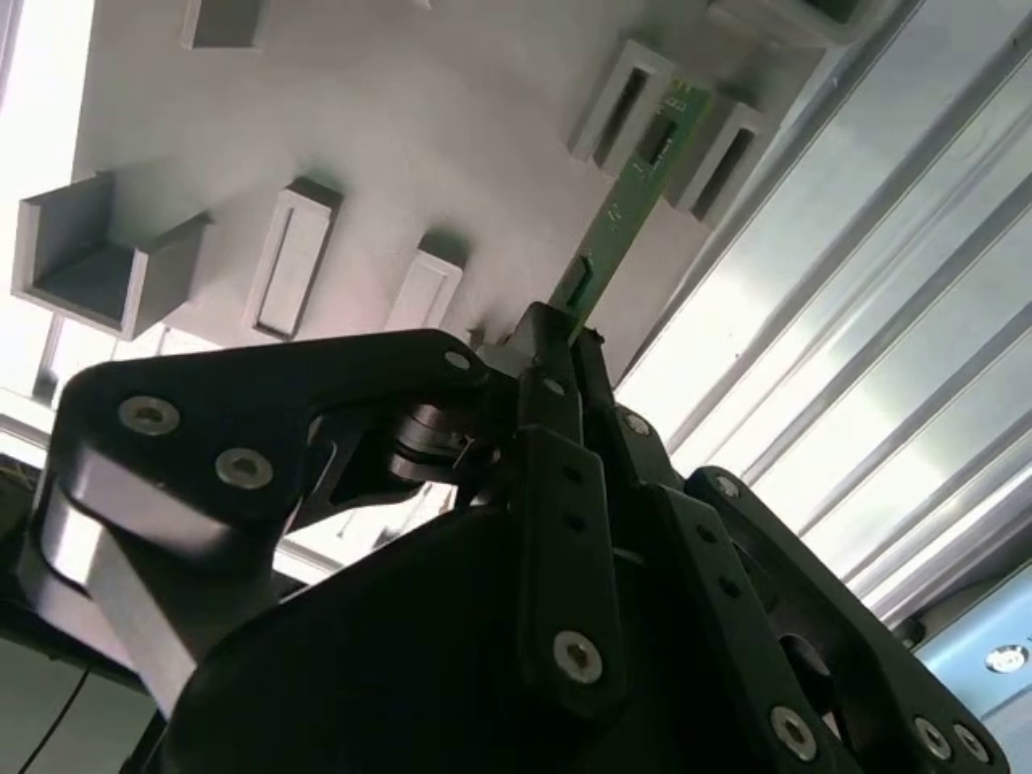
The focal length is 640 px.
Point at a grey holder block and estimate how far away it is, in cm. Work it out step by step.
Position in the image: (629, 97)
Edge pixels: (595, 159), (652, 52)
Size in pixels = √((652 − 595)² + (159 − 52)²) = 121 px
Physical size ≈ 3.4 cm
Distance from the camera = focal length × physical size / size in pixels = 640 × 3.4 / 121 = 18.0 cm
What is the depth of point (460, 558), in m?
0.081
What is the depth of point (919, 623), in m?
0.309
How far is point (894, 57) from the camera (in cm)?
20.1
